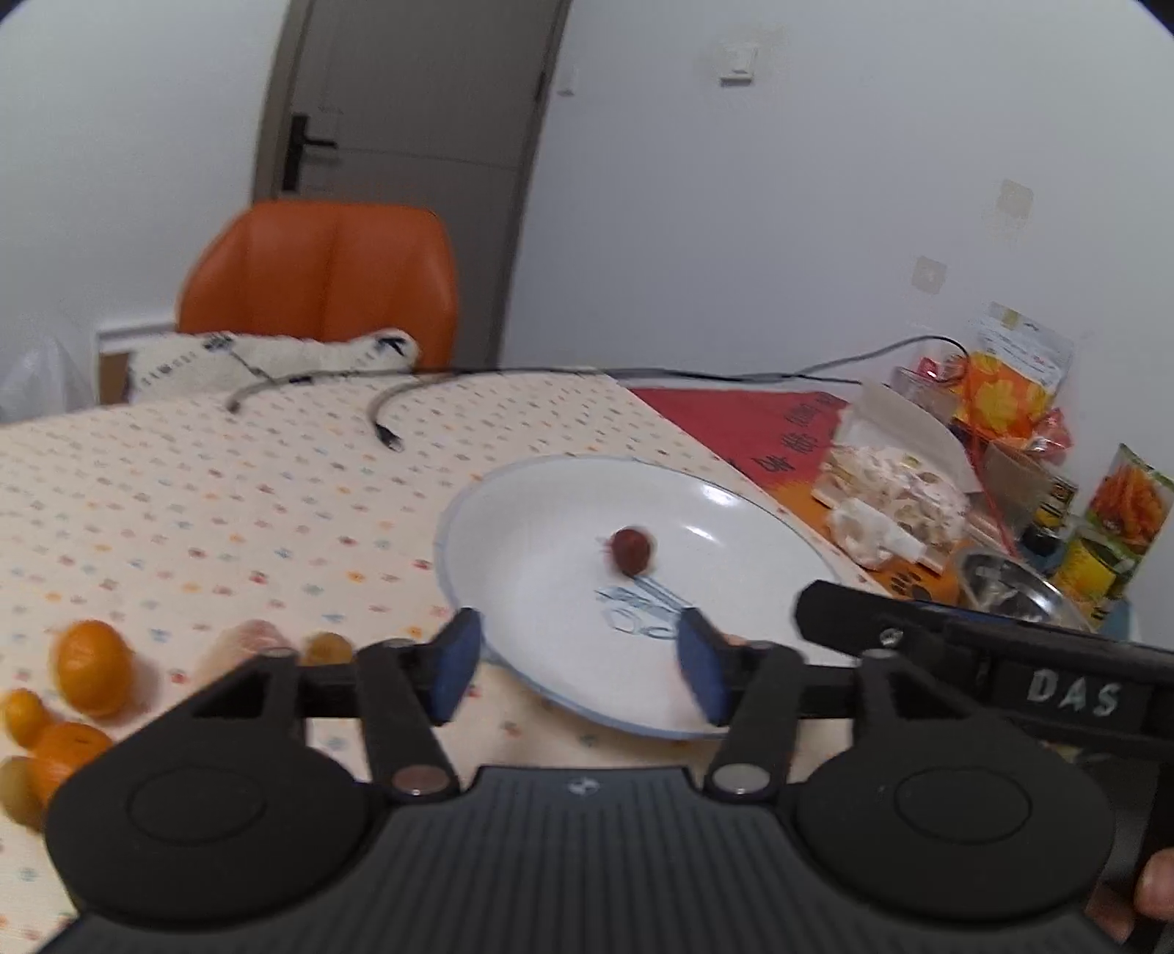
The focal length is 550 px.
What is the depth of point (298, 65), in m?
1.005
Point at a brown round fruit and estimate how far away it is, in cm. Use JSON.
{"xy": [629, 548], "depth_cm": 28.7}
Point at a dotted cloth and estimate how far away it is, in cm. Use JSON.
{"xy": [173, 521], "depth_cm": 25.2}
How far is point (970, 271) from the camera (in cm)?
61.6
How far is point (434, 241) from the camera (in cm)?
76.3
